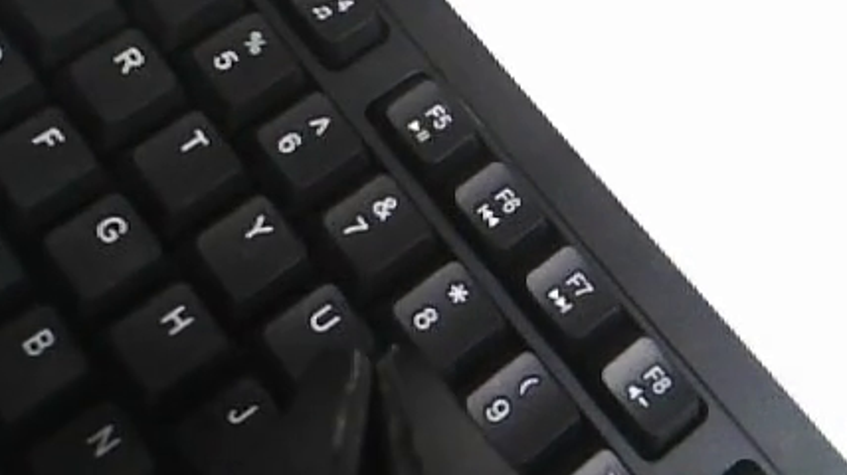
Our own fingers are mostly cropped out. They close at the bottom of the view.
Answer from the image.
- Ignoring left-right and up-down, how far ahead of the fingers along the approach axis is the keyboard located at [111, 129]? A rough figure will do.
- around 6cm
- What left/right and up/down correction puts the keyboard dead ahead of the jaws? A rough figure will do.
- left: 4cm and up: 3cm
